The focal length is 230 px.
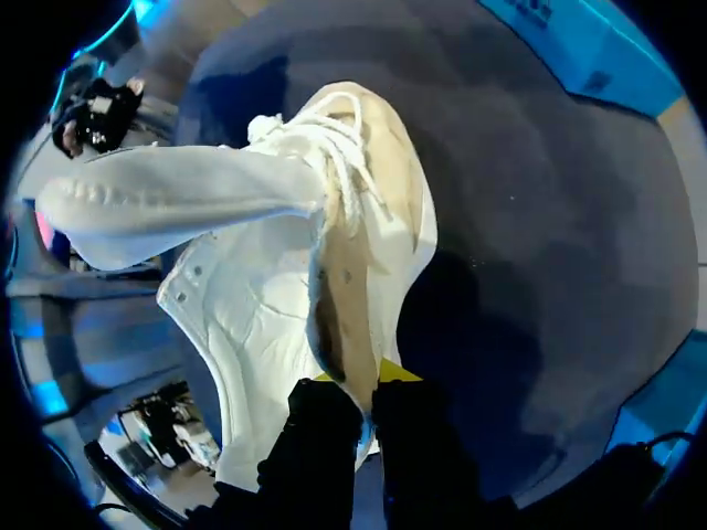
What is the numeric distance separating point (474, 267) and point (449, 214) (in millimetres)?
48

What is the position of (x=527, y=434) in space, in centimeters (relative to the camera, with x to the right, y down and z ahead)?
(17.0, 17.5, 15.9)

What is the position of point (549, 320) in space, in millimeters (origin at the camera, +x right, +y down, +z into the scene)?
(161, 44, 158)

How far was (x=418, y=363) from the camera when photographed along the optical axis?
0.187 meters

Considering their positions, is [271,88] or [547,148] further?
[271,88]

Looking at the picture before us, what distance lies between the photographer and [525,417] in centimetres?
16.1

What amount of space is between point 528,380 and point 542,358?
0.081ft

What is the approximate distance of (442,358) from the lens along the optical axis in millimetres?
183

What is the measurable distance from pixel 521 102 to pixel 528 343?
0.244 meters

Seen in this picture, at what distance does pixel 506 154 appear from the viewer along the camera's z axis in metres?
0.165

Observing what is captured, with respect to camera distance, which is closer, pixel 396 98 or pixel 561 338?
pixel 561 338

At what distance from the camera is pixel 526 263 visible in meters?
0.164

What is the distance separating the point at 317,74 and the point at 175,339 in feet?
1.464

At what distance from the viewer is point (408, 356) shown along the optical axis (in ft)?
0.622

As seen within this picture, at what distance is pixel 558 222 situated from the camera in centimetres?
15.5

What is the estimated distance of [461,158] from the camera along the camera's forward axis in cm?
17.6

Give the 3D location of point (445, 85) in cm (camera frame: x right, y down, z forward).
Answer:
(8.0, -19.4, 17.5)

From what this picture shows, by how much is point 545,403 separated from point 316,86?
432 millimetres

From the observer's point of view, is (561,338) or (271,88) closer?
(561,338)

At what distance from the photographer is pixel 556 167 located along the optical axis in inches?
5.98

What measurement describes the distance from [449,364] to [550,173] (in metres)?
0.202
